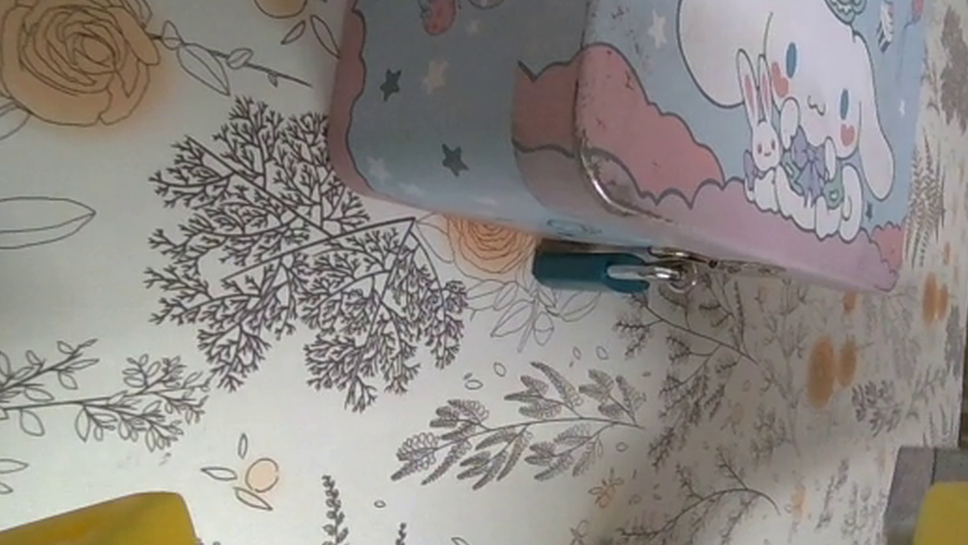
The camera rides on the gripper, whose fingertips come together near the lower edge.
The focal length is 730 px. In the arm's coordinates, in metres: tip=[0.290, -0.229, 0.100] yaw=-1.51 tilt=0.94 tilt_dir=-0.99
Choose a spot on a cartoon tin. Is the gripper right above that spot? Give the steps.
Cartoon tin: at (500, 29)
Spot straight below the gripper: (235, 414)
Error right in the image ≈ 0.021 m
Error up in the image ≈ 0.072 m
Image right, in the arm's axes = (cos(yaw), sin(yaw)) = (cos(-1.51), sin(-1.51)) = (0.061, -0.998)
Image up, in the arm's axes = (-sin(yaw), cos(yaw)) = (0.998, 0.061)
Move = error right · image right + error up · image up = 0.021 · (0.061, -0.998) + 0.072 · (0.998, 0.061) = (0.073, -0.017) m
Target = tip + move = (0.290, -0.229) + (0.073, -0.017) = (0.363, -0.246) m
Length of the move = √(0.073² + (-0.017)²) = 0.075 m
Lined up (within 0.02 m)? 0.075 ≥ 0.02, so no
